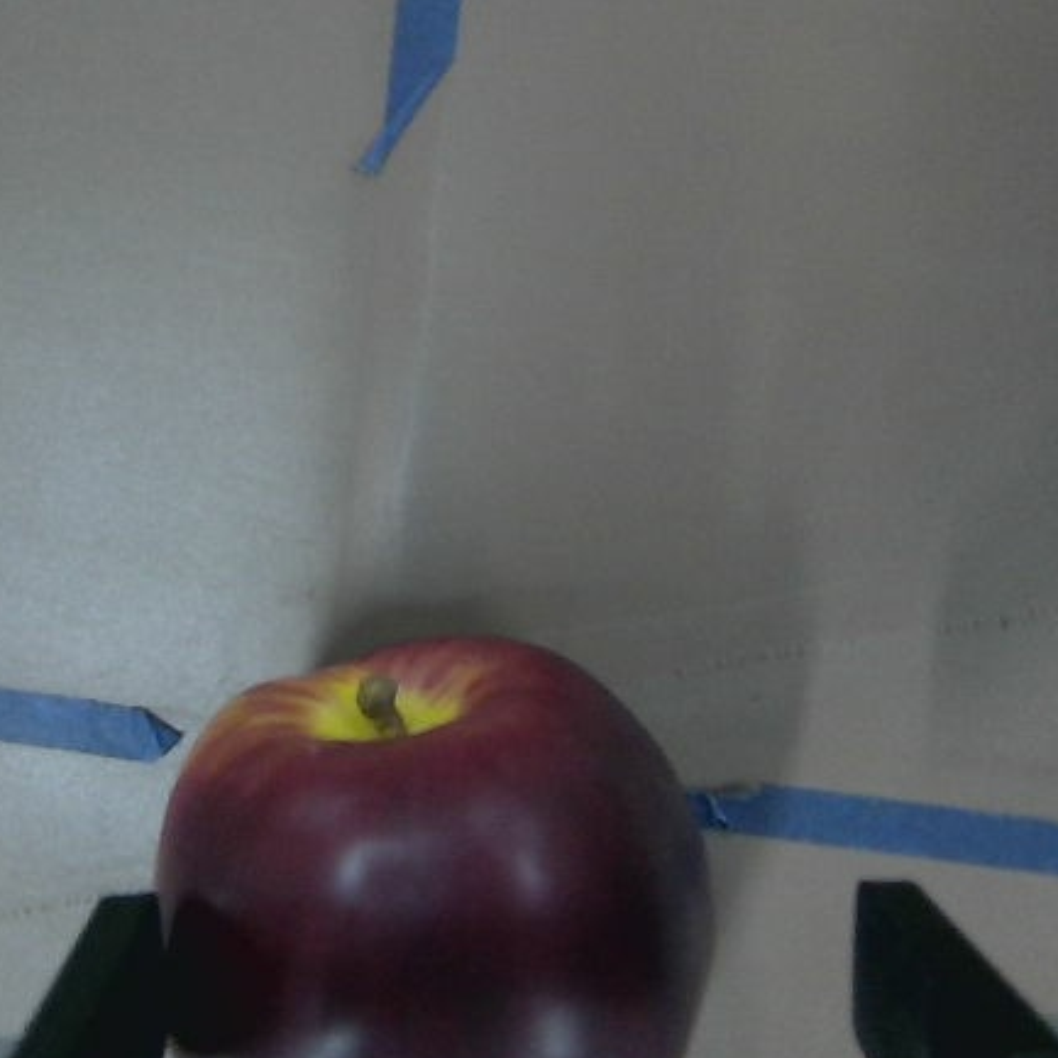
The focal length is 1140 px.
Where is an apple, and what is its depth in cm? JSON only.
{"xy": [431, 858], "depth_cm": 13.5}
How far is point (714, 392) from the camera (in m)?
0.181
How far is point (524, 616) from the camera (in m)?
0.191
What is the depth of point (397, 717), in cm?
15.9
